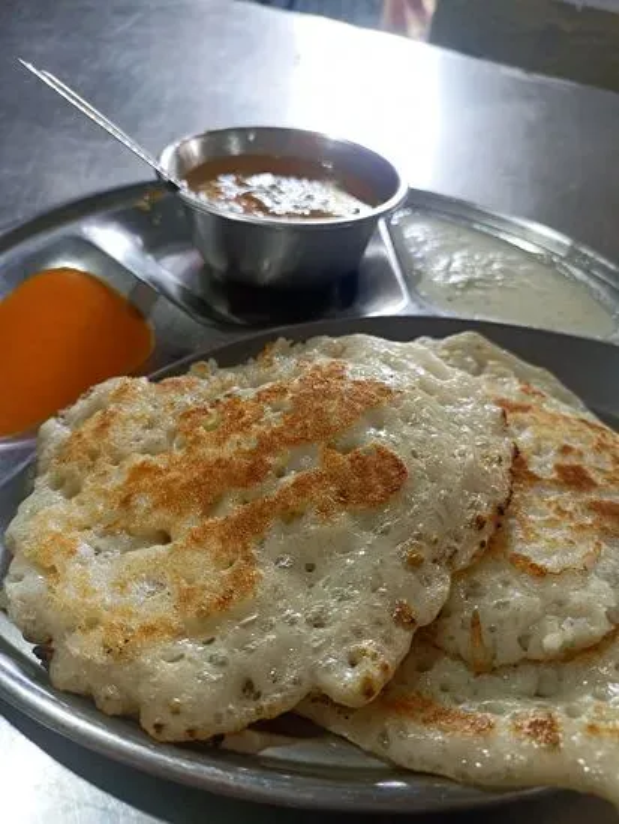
the spot at (17,267) depth from viewpoint ... 0.55 metres
the spoon @ (104,123) depth from viewpoint ... 0.56 metres
the bowl rim depth from viewpoint ... 0.54 metres
